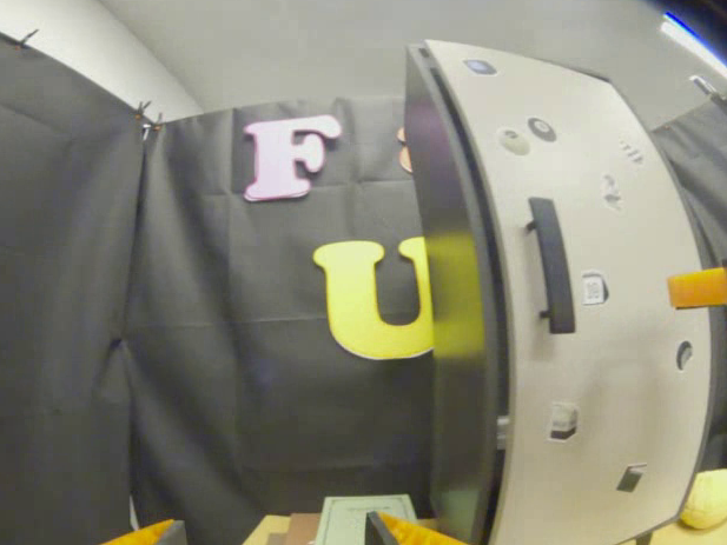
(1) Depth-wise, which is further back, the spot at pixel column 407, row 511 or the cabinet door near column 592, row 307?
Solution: the spot at pixel column 407, row 511
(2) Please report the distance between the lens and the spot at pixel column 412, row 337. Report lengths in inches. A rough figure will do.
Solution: 34 inches
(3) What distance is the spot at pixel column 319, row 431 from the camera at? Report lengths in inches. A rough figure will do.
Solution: 31 inches
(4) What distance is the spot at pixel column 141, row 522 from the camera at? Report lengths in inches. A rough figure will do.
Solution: 26 inches
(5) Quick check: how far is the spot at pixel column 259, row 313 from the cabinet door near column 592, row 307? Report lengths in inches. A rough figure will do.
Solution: 29 inches
